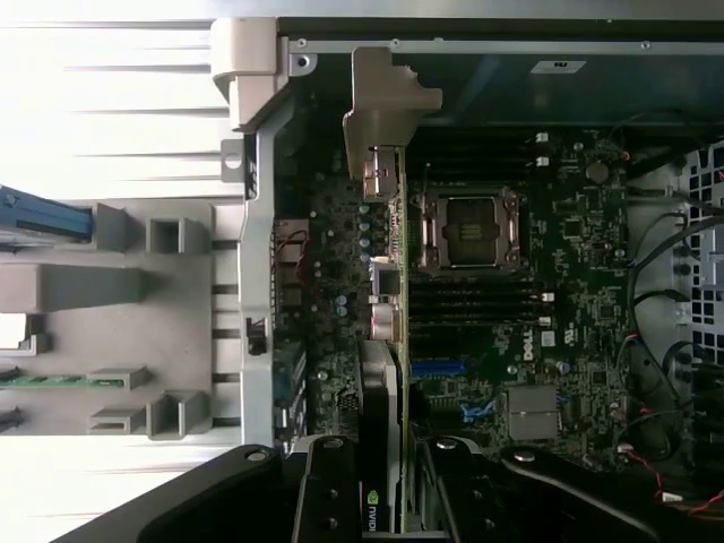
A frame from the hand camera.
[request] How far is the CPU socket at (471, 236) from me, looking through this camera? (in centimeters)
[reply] 38.4
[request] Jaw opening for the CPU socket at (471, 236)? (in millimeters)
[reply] 84
